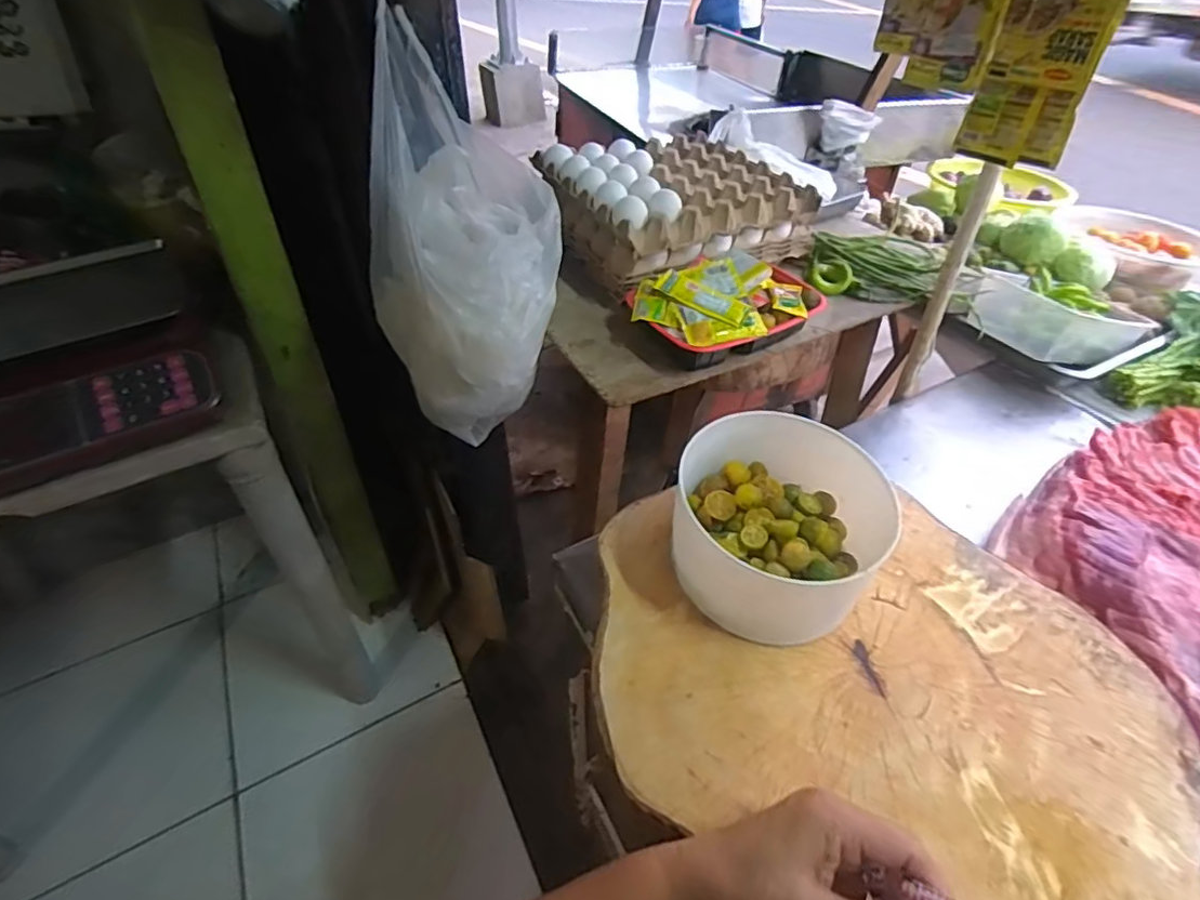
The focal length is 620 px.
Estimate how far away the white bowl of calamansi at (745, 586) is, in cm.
51.0
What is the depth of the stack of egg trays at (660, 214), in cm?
84.8
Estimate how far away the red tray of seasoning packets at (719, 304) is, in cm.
70.0
